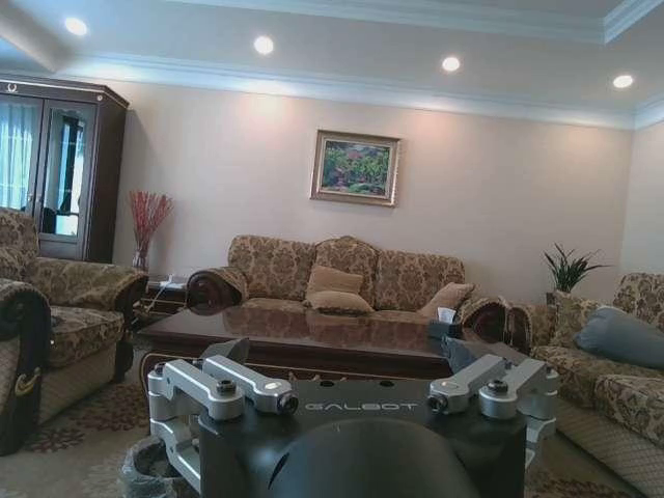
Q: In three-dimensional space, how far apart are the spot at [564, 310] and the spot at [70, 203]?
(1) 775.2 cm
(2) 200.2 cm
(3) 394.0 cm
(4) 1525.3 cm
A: 3
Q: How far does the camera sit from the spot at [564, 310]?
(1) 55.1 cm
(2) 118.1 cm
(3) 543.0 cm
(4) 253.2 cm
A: 4
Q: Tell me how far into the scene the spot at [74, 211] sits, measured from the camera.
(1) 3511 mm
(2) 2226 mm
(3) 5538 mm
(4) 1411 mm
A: 1
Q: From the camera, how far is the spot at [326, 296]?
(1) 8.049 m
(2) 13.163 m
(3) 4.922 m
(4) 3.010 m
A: 4
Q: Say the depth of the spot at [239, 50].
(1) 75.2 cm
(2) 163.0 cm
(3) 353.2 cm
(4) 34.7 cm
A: 3
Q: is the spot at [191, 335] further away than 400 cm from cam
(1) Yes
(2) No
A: 2
